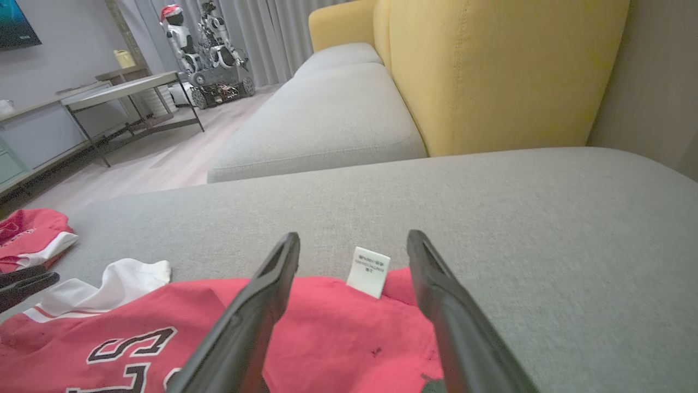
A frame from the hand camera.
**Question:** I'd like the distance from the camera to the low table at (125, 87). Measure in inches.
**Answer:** 67.0 inches

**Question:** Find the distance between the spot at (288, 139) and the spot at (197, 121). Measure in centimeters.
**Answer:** 193.9 centimeters

